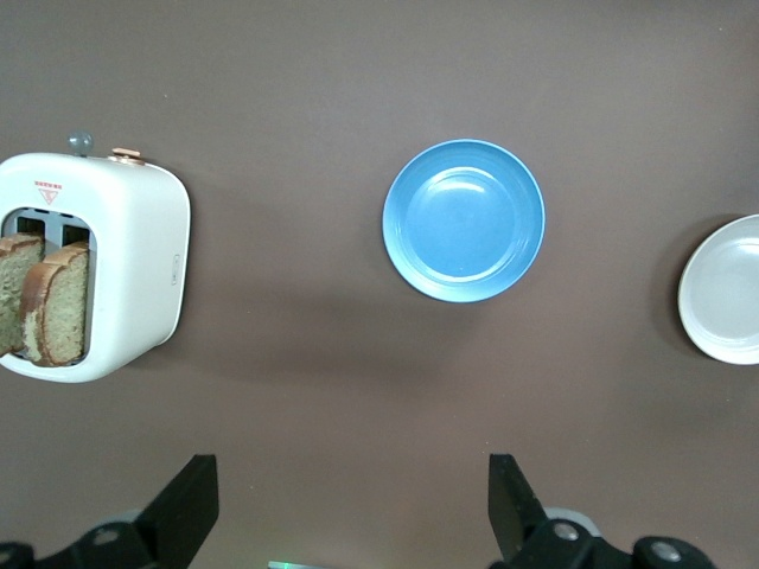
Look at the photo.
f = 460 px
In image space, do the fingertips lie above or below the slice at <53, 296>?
below

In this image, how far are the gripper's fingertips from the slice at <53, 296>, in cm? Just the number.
37

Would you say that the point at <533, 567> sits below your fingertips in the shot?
yes

